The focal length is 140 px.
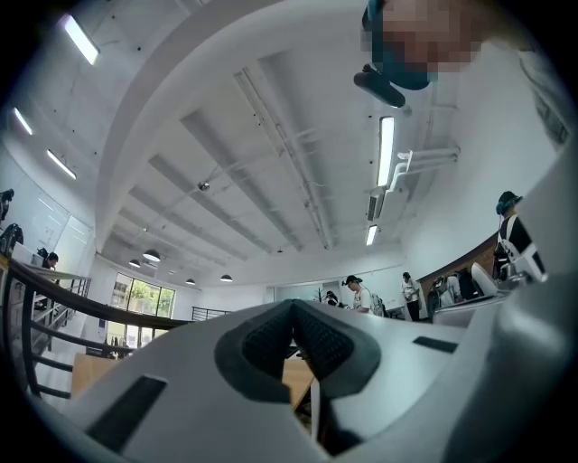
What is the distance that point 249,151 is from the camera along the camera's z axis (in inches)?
89.03

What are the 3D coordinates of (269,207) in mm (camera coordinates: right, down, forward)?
(-532, -659, 3701)

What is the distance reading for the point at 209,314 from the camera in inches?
239.89

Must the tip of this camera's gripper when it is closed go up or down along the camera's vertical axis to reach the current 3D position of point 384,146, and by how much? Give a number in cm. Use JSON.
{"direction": "up", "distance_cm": 123.2}

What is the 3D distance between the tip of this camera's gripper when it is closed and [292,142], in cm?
232.6

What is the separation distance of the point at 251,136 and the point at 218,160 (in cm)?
77.6

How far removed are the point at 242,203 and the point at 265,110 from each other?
7.944 ft

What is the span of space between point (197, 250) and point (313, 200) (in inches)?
226.55

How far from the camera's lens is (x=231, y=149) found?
219.2cm

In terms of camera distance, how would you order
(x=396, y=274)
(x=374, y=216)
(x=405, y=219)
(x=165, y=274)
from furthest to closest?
(x=165, y=274) → (x=396, y=274) → (x=405, y=219) → (x=374, y=216)

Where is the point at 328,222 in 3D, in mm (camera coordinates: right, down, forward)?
(1214, -290, 4097)

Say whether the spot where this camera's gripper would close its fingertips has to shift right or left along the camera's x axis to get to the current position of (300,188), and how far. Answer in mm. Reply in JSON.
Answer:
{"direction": "right", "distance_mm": 237}

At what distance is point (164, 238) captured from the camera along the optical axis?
4410mm

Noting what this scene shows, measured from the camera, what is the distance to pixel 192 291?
22.225 ft

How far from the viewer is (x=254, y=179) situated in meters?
2.847

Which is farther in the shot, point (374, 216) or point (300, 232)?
point (300, 232)

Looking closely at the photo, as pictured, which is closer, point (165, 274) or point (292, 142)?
point (292, 142)

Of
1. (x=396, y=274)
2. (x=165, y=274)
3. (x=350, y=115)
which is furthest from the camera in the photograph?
(x=165, y=274)

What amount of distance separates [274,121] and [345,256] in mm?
5139

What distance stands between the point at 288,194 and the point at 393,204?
241.8cm

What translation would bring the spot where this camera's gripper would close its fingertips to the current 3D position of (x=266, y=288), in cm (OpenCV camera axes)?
(-105.9, 266.0, 609.1)

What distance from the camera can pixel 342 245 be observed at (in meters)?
5.471

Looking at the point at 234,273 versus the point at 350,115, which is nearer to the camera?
the point at 350,115

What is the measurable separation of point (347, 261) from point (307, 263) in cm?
165.4

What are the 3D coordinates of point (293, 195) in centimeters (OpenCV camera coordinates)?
(12.7, -89.0, 333.2)

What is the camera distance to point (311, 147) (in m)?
2.138

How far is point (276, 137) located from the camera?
6.158 feet
